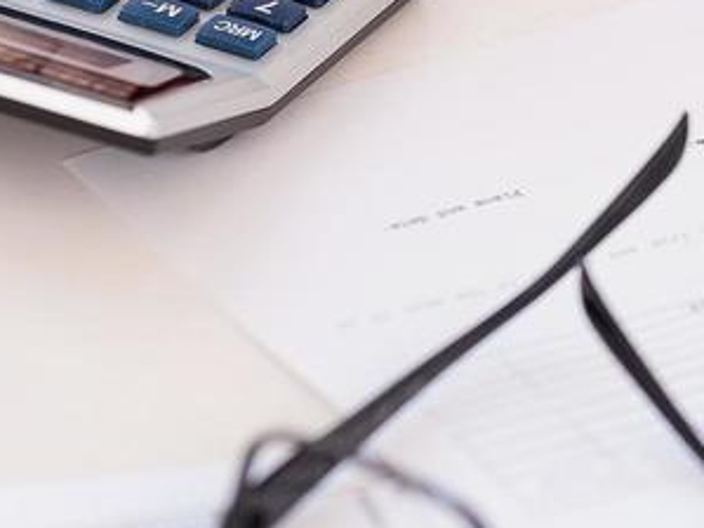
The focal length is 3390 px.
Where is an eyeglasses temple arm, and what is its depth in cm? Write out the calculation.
Position in the image: (512, 307)
Edge pixels: (314, 463), (686, 142)
Size in pixels = √((686 − 314)² + (463 − 142)²) = 491 px
Physical size ≈ 9.5 cm
Depth = focal length × physical size / size in pixels = 3390 × 9.5 / 491 = 65.6 cm
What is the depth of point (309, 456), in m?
0.635
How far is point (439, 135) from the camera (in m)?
0.737
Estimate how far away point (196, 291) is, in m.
0.689
